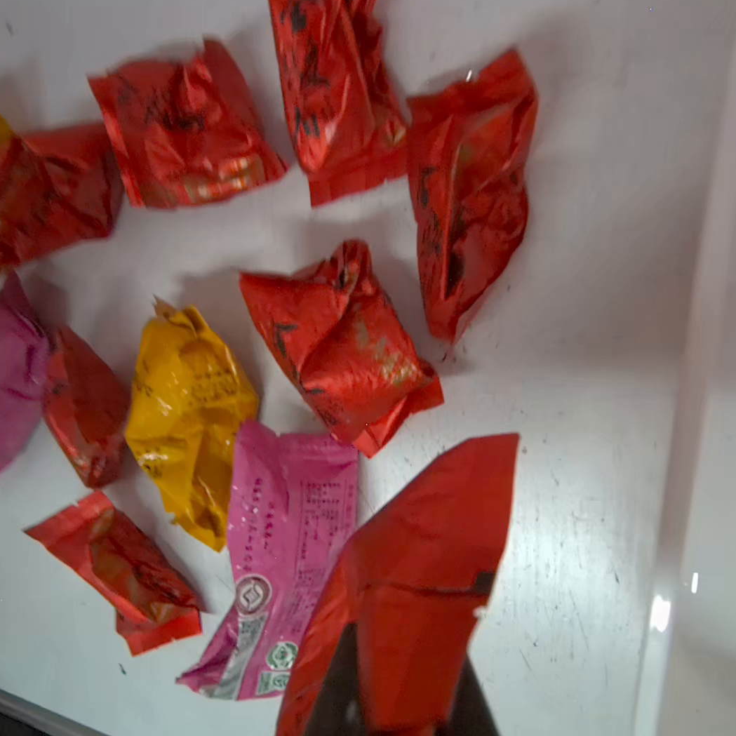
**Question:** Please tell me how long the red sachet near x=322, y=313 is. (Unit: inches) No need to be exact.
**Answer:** 3 inches

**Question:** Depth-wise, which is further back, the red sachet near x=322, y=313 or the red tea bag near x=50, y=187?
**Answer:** the red tea bag

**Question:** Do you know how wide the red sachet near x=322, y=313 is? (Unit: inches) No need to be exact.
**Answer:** 2 inches

